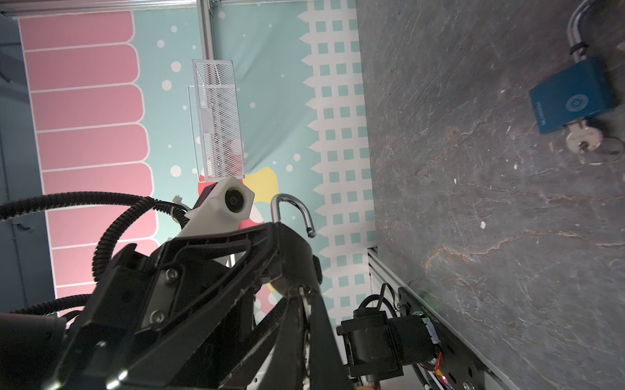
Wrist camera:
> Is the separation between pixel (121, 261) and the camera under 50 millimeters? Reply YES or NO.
NO
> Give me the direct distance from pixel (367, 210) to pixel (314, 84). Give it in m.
Approximately 0.391 meters
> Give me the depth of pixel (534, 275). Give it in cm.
Approximately 19.8 centimeters
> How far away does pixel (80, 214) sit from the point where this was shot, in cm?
Approximately 62.5 centimeters
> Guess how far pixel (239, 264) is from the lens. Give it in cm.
Approximately 9.9 centimeters
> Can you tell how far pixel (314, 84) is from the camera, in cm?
Approximately 65.5 centimeters
